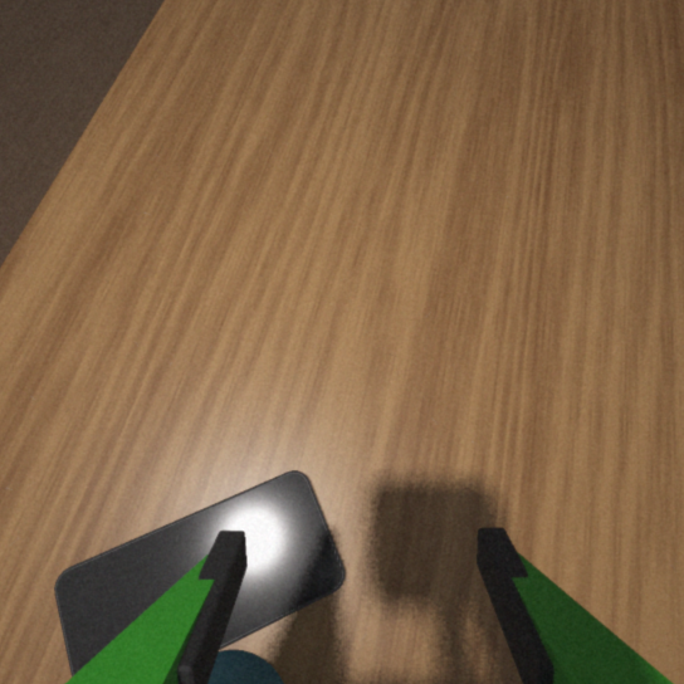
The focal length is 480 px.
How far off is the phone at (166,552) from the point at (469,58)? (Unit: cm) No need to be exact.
The distance is about 48cm.

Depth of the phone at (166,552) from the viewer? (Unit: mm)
Roughly 271mm.

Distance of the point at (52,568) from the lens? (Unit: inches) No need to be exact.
The point at (52,568) sits about 11in away.

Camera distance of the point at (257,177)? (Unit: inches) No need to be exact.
That's 15in.

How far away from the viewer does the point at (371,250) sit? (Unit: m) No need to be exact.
Somewhere near 0.36m.

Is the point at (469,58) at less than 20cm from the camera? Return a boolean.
False

